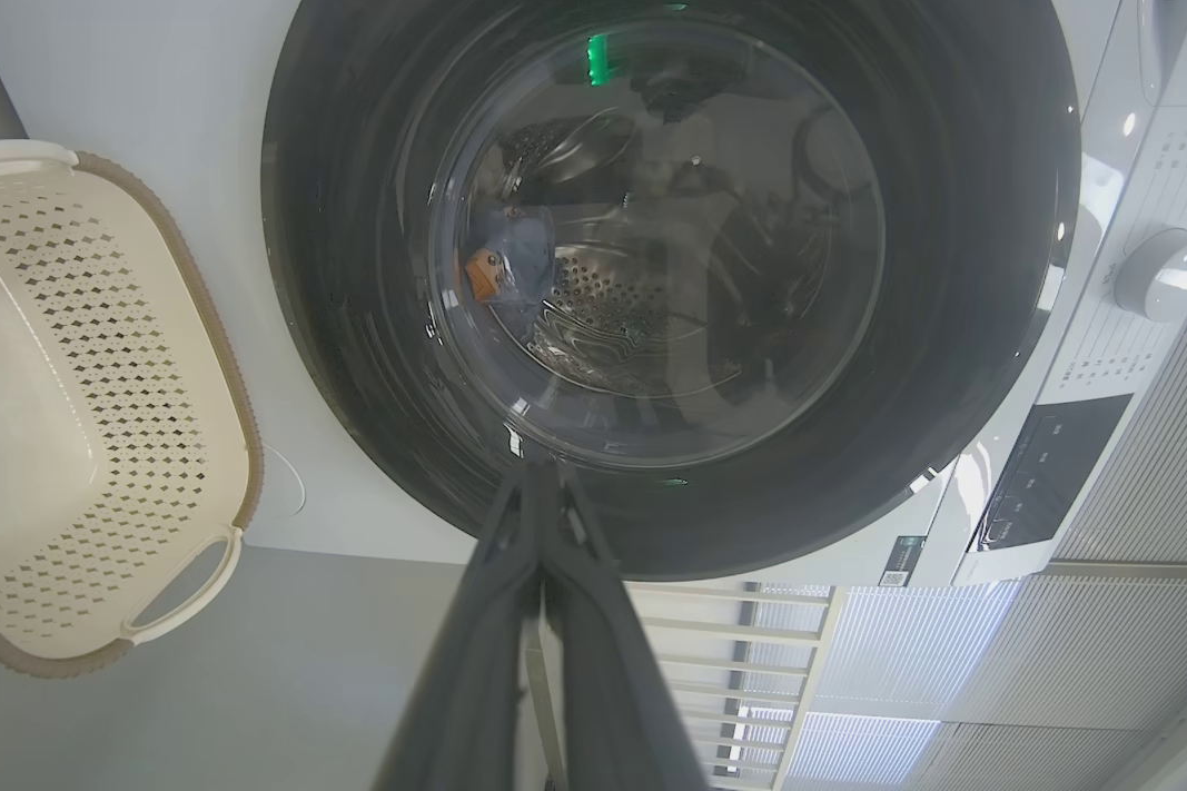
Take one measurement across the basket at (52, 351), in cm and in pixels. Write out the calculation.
Actual size: about 30.5 cm
Opposite edges: (52, 145), (52, 675)
Size in the image = 675 - 145 = 530 px
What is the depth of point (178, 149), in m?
0.366
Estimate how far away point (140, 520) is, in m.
0.426
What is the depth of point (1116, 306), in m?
0.306
